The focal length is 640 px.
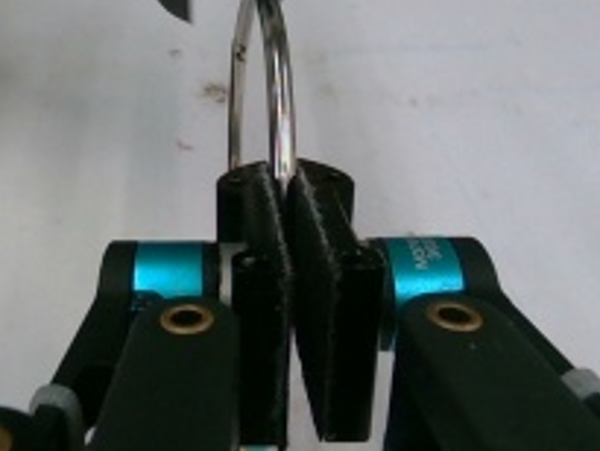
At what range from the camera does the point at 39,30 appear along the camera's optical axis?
43.3 centimetres

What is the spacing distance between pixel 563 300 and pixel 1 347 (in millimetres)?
260

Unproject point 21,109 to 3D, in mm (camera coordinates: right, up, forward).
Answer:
(-173, 72, 374)

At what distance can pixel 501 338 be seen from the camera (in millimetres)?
69

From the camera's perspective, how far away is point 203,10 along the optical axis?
1.541 feet

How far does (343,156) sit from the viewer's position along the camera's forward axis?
1.228ft

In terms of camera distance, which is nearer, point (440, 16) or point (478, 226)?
point (478, 226)

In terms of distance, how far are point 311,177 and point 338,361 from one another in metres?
0.040

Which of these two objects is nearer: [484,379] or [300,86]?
[484,379]

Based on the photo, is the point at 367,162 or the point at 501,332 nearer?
the point at 501,332

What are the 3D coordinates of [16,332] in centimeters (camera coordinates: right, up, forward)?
(-12.7, -4.8, 27.3)

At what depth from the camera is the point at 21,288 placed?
0.945 ft

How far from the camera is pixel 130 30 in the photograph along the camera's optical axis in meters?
0.443

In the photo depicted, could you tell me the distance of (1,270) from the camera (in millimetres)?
293

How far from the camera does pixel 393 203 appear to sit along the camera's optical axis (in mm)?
354

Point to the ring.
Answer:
[282, 74]

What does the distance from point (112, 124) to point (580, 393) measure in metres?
0.345

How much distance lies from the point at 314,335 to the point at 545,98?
390 millimetres
